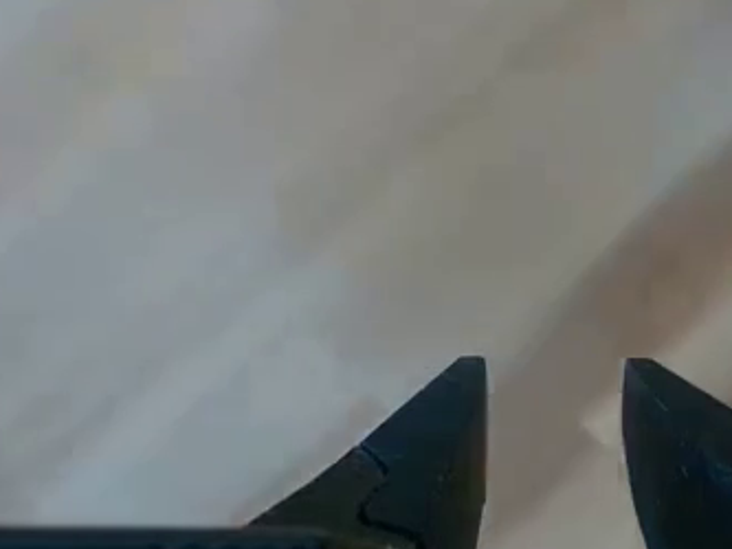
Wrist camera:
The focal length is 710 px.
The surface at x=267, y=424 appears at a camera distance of 26.0 centimeters.
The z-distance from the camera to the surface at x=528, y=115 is 23.7 centimeters.
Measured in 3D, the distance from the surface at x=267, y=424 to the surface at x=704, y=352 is 15.6 centimeters.
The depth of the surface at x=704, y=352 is 23.5 centimeters.
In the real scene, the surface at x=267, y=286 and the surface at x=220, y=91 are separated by 6.7 centimeters, point to point.
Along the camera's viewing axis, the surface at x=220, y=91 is 25.1 centimeters out.
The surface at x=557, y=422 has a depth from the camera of 24.5 centimeters.
